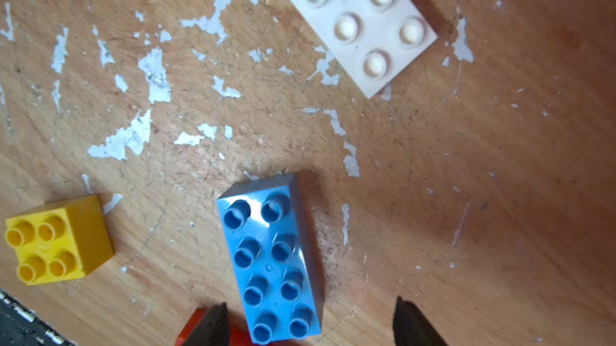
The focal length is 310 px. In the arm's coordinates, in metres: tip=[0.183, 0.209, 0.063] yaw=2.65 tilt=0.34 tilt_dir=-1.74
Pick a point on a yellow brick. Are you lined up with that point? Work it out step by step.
Yellow brick: at (59, 238)
Going straight down, the gripper lands at: (326, 242)
Offset right in the image ~ -0.121 m
Offset up in the image ~ 0.004 m
Image right, in the arm's axes = (cos(yaw), sin(yaw)) = (cos(2.65), sin(2.65)) = (-0.882, 0.472)
Image up, in the arm's axes = (-sin(yaw), cos(yaw)) = (-0.472, -0.882)
Move = offset right * image right + offset up * image up = -0.121 * (-0.882, 0.472) + 0.004 * (-0.472, -0.882) = (0.105, -0.061) m
Goal = tip + move = (0.183, 0.209) + (0.105, -0.061) = (0.288, 0.148) m
Distance to move = sqrt(0.105**2 + (-0.061)**2) = 0.121 m
Lined up (within 0.02 m)? 0.121 >= 0.02, so no
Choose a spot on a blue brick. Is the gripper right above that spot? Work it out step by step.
Blue brick: at (274, 262)
Going straight down, the gripper lands at: (326, 242)
Offset right in the image ~ -0.021 m
Offset up in the image ~ 0.001 m
Image right, in the arm's axes = (cos(yaw), sin(yaw)) = (cos(2.65), sin(2.65)) = (-0.882, 0.472)
Image up, in the arm's axes = (-sin(yaw), cos(yaw)) = (-0.472, -0.882)
Move = offset right * image right + offset up * image up = -0.021 * (-0.882, 0.472) + 0.001 * (-0.472, -0.882) = (0.018, -0.011) m
Goal = tip + move = (0.183, 0.209) + (0.018, -0.011) = (0.201, 0.198) m
Distance to move = sqrt(0.018**2 + (-0.011)**2) = 0.021 m
Lined up (within 0.02 m)? 0.021 >= 0.02, so no
